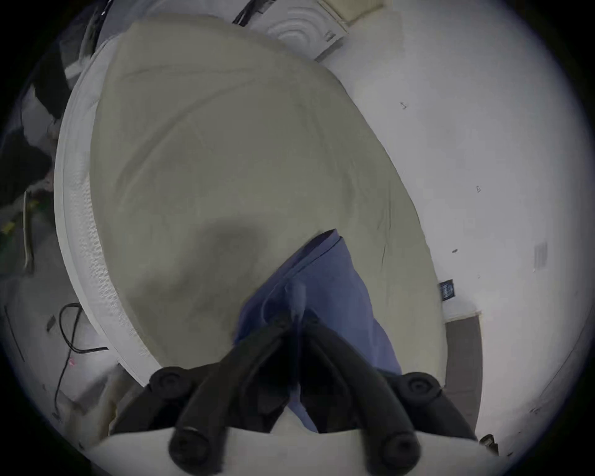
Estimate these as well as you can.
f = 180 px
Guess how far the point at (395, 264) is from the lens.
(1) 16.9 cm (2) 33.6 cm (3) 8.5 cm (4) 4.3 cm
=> (2)
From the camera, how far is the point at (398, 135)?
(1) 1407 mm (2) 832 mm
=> (2)
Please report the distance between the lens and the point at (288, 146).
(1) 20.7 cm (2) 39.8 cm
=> (1)
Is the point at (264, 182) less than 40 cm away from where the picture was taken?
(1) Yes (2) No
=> (1)
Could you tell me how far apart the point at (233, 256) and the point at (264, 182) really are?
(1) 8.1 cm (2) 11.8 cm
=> (1)
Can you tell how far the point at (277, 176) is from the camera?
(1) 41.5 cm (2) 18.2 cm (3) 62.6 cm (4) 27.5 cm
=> (2)
